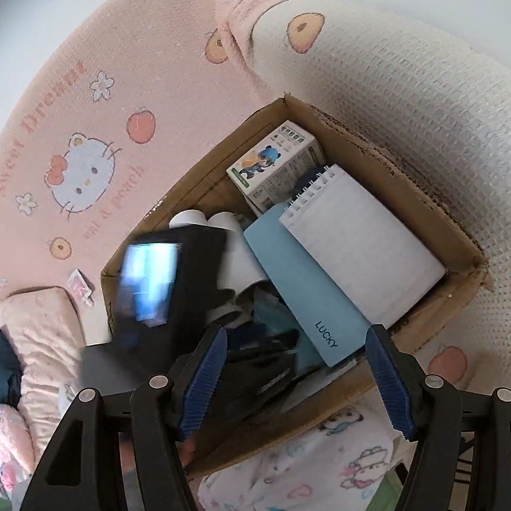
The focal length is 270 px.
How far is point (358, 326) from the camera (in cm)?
19.4
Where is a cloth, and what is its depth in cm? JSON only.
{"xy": [329, 470], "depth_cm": 19.9}
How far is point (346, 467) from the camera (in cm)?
19.7
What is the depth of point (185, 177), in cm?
24.6
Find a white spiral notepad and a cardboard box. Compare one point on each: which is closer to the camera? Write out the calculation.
White spiral notepad: pixel (365, 249), depth ≈ 19.5 cm
Cardboard box: pixel (267, 173), depth ≈ 22.7 cm
Comparison: 19.5 < 22.7
Closer: white spiral notepad
